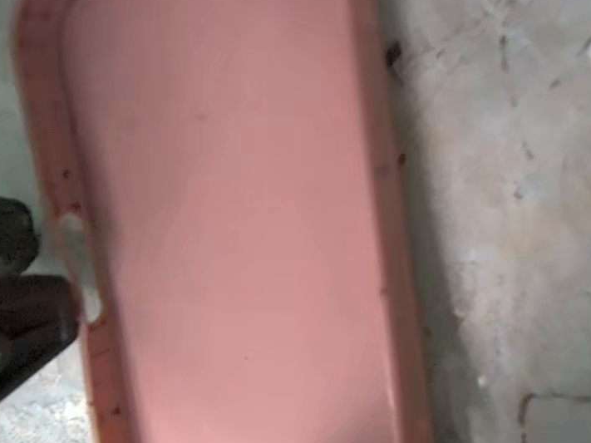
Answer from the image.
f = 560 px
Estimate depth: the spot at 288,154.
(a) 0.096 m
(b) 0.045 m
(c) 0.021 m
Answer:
(a)
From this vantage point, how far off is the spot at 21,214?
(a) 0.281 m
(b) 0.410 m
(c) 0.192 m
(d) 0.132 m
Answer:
(d)
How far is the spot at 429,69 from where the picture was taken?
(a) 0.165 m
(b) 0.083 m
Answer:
(b)
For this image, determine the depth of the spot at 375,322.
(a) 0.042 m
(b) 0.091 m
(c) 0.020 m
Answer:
(b)
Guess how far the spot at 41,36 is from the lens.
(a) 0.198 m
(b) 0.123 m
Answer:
(b)
